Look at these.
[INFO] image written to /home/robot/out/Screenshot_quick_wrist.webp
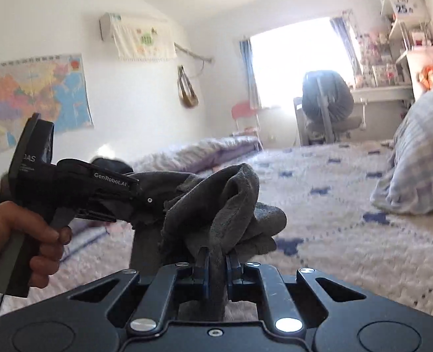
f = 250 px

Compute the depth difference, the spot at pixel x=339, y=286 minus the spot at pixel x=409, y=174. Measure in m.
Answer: -0.350
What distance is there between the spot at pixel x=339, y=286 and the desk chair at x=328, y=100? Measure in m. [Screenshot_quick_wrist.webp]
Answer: 1.740
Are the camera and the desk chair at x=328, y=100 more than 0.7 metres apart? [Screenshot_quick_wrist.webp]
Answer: Yes.
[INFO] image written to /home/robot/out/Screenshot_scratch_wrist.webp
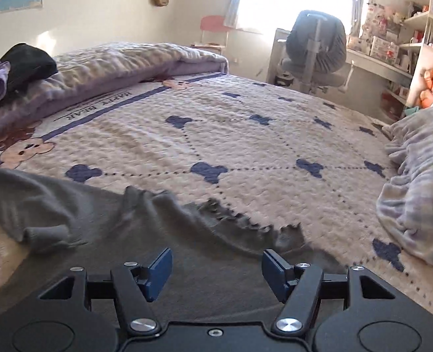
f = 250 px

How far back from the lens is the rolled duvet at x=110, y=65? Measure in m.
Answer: 0.674
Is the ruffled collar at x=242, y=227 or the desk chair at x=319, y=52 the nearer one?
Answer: ruffled collar
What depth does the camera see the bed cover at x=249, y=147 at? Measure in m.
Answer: 0.513
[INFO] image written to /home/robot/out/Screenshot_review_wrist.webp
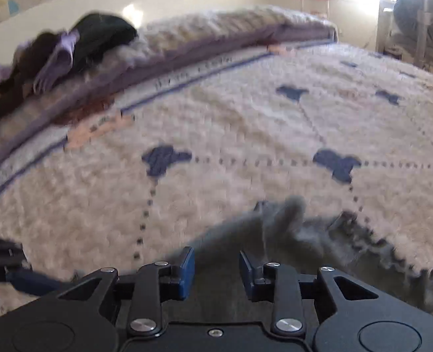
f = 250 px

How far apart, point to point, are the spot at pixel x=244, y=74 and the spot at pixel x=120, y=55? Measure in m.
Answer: 0.283
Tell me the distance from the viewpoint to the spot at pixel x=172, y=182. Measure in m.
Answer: 0.265
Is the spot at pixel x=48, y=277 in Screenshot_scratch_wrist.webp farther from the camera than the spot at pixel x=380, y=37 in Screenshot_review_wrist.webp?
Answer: No.
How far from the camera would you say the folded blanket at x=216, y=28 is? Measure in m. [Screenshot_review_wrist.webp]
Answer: 0.603
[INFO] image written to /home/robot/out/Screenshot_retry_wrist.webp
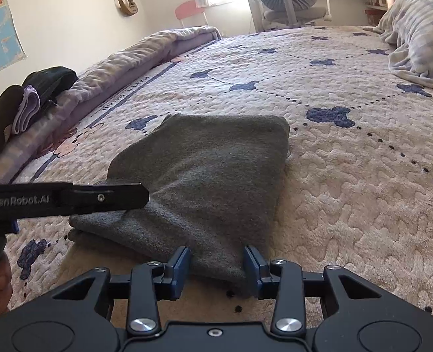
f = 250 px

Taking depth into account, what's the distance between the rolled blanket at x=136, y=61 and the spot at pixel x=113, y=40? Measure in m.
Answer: 1.857
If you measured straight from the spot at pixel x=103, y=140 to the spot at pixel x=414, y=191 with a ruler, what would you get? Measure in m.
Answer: 0.459
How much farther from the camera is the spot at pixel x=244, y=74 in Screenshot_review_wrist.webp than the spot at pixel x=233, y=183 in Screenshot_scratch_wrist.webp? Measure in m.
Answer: 0.126
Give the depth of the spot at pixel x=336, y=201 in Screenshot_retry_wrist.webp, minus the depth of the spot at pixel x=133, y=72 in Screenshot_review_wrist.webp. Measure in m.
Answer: -0.344
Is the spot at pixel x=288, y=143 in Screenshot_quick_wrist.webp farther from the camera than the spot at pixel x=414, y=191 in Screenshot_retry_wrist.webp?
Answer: Yes.
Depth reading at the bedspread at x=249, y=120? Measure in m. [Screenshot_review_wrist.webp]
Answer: 0.363
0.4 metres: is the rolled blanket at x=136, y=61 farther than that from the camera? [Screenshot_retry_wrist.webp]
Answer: Yes.
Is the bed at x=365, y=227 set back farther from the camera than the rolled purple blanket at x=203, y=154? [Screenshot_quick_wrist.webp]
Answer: No.
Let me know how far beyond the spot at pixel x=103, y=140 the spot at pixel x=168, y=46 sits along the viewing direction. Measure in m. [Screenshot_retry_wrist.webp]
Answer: 0.507
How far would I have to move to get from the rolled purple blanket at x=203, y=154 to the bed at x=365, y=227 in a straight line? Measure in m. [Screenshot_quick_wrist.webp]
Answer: 0.888
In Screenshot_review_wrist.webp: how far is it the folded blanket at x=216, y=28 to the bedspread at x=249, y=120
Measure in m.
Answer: 0.411
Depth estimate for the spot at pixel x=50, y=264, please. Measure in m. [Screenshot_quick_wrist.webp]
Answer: 0.178
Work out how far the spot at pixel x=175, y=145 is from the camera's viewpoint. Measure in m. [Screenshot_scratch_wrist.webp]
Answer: 0.489
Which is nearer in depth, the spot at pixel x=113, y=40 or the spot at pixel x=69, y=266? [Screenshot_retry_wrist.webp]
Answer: spot at pixel x=69, y=266
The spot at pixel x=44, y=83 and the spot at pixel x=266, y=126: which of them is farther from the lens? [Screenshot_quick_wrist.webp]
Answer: spot at pixel x=266, y=126
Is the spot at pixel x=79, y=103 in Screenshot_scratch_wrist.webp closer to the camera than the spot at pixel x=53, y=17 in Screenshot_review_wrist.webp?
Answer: Yes.
